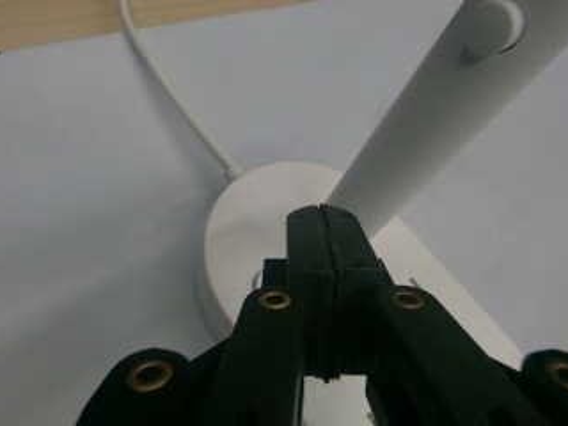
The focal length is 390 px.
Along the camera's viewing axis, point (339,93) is 27.8 cm out.
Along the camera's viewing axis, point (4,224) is 16.4 cm out.
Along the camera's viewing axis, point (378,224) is 11.3 cm out.
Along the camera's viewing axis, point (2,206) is 16.8 cm out.
